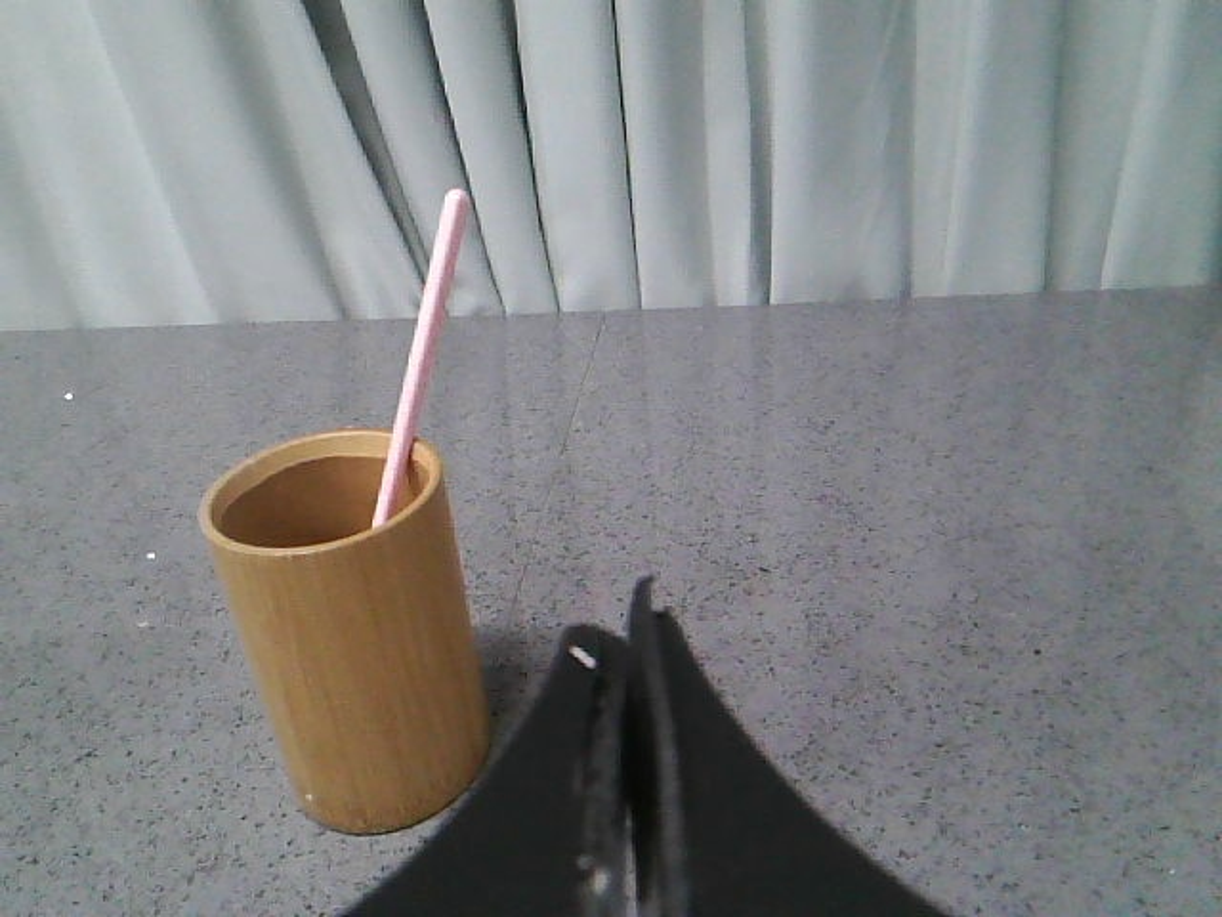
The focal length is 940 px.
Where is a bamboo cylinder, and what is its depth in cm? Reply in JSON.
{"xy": [350, 610], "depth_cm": 30.5}
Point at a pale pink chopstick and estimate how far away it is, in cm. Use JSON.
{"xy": [430, 319], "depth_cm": 34.2}
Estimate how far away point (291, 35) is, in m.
0.702
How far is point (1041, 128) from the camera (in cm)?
69.3
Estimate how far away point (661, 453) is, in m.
0.584
